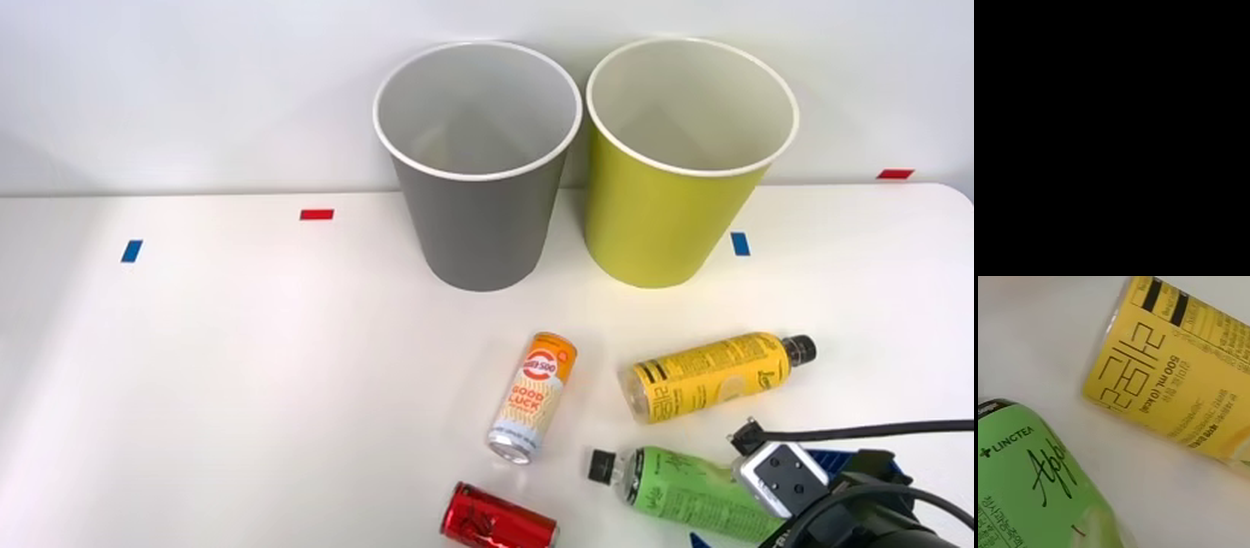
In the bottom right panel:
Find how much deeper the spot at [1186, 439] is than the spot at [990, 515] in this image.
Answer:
0.067 m.
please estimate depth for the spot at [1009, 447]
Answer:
0.168 m.
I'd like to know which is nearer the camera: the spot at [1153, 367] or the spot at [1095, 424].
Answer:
The spot at [1153, 367].
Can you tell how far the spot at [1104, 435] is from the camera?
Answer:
0.250 m.
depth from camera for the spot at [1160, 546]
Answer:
0.237 m.
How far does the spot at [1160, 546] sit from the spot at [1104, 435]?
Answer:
0.064 m.
